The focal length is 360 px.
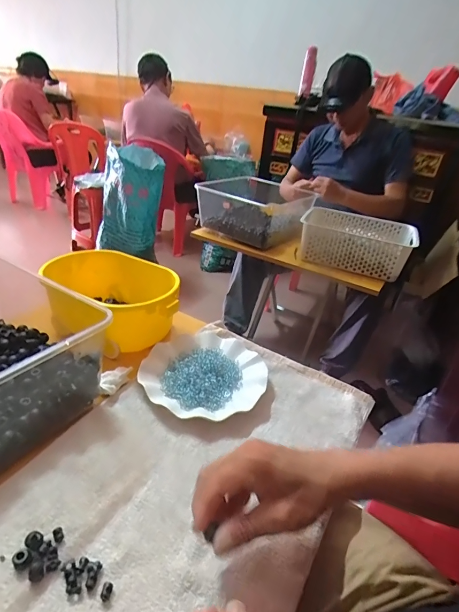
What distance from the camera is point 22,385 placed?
44.7cm

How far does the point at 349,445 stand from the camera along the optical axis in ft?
1.551

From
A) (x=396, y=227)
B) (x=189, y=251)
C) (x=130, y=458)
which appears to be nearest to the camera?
(x=130, y=458)

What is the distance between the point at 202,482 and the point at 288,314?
1405mm

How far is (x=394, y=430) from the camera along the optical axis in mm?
971

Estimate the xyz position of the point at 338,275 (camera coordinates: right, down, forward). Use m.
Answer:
(0.297, -0.084, 0.975)

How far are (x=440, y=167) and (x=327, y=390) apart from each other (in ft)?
5.170

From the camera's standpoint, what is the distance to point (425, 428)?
1036 mm

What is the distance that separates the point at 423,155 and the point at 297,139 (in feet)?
1.932

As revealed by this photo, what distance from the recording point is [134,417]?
1.553ft

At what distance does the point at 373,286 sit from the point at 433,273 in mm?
833

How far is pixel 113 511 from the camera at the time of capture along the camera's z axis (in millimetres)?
370

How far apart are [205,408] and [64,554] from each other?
21.3cm

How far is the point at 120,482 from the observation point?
0.396m

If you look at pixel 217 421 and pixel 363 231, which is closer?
pixel 217 421

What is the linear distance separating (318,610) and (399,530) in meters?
0.129

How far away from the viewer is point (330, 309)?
1.517 m

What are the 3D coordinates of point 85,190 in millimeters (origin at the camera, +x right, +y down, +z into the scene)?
(-763, -610, 1893)

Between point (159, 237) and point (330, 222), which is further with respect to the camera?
point (159, 237)

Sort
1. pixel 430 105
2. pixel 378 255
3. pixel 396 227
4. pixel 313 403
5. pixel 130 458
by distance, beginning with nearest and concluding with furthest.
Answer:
pixel 130 458
pixel 313 403
pixel 378 255
pixel 396 227
pixel 430 105

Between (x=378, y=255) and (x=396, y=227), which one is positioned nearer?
(x=378, y=255)

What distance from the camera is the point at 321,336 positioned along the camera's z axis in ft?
5.273

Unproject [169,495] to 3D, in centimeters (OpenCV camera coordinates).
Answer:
(-6.5, 20.6, 38.9)
